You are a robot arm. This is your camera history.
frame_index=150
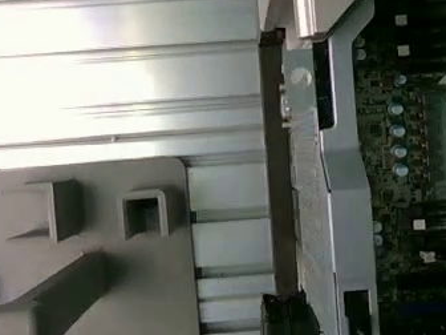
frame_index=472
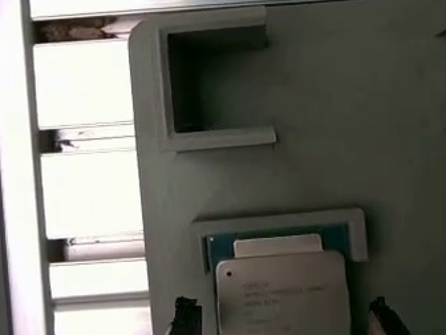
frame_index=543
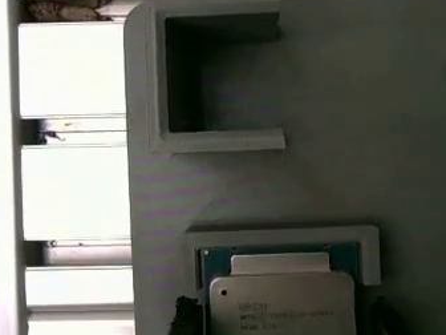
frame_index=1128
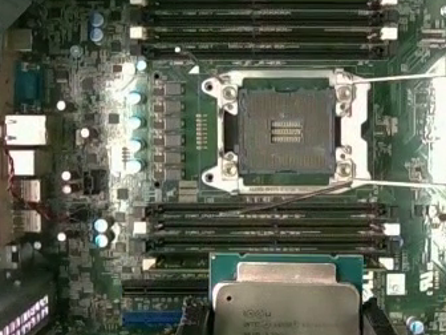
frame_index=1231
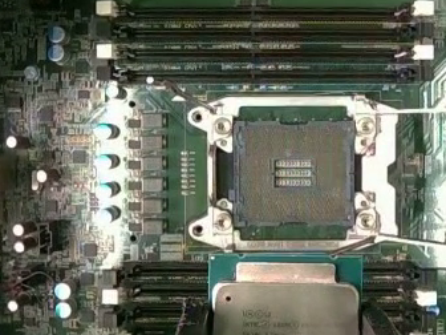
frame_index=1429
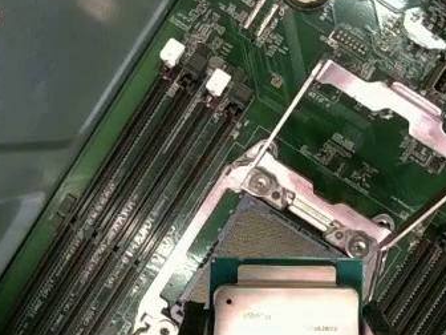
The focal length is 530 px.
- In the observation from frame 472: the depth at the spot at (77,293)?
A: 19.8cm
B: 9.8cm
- A: 19.8cm
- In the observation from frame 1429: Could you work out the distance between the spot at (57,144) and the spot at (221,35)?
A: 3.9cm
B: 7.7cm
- B: 7.7cm
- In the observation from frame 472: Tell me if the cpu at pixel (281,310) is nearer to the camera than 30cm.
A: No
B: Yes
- B: Yes
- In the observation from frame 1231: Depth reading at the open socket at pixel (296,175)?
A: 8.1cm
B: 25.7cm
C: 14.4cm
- B: 25.7cm
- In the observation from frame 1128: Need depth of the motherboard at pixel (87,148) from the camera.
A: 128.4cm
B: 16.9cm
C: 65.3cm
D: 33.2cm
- D: 33.2cm
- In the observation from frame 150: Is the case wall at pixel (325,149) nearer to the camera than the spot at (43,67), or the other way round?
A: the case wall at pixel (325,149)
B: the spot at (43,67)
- A: the case wall at pixel (325,149)
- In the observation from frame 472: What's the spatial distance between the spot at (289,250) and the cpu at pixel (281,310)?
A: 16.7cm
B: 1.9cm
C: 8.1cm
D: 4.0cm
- B: 1.9cm
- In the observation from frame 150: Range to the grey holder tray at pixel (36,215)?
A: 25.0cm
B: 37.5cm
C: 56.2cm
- B: 37.5cm
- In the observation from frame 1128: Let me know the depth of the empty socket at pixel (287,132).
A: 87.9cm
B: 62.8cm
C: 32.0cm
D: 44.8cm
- C: 32.0cm
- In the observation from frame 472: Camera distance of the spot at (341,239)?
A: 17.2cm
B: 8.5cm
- A: 17.2cm
